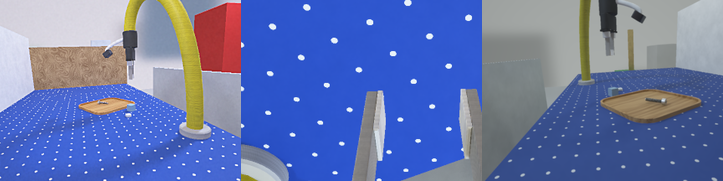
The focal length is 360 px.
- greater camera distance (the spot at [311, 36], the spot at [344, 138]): the spot at [344, 138]
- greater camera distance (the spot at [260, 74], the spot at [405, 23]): the spot at [260, 74]
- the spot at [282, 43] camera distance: 31 cm
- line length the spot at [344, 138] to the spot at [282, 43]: 12 cm
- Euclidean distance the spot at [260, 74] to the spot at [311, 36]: 6 cm
